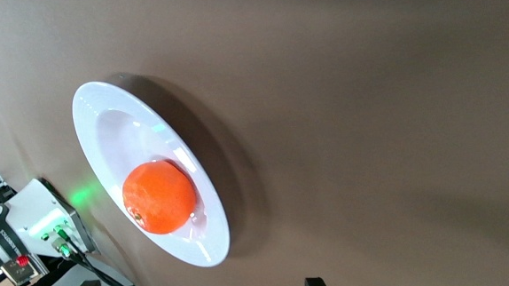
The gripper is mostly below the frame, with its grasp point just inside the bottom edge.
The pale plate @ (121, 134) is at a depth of 0.361 metres.
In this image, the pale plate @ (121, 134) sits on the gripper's left.
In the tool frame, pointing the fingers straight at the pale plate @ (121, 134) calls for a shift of 0.098 metres to the left and 0.062 metres up.
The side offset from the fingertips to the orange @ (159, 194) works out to 0.050 metres to the left.
